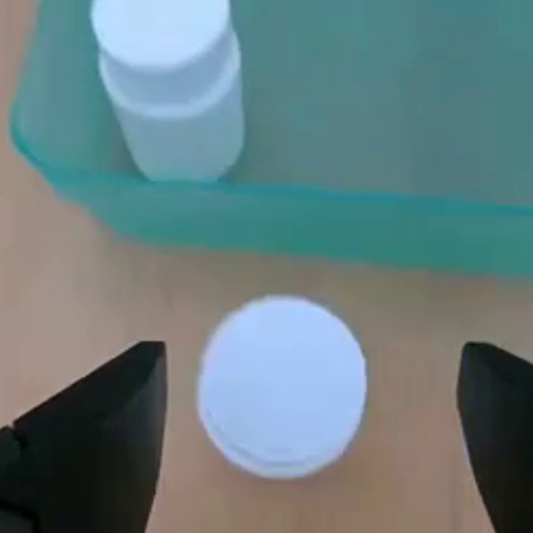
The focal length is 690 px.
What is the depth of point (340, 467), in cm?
21.1
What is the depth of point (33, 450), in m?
0.068
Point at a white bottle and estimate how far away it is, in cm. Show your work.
Location: (160, 5)
Edge pixels: (103, 78), (240, 56)
Apparent size = √((240 - 103)² + (78 - 56)²) = 139 px
True size ≈ 3.8 cm
Distance = focal length · true size / apparent size = 690 · 3.8 / 139 = 18.9 cm
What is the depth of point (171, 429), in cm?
21.6
